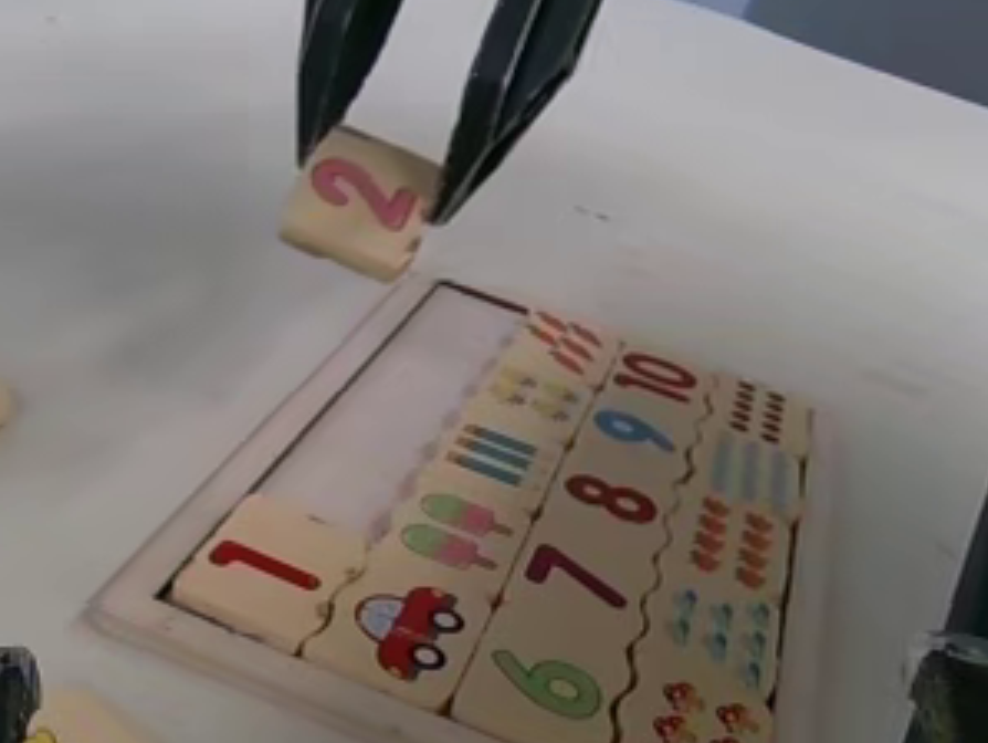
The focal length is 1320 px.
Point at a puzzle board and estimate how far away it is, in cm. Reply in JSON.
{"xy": [522, 548], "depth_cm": 27.7}
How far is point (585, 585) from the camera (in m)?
0.270
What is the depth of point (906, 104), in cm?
73.9
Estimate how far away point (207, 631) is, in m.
0.236
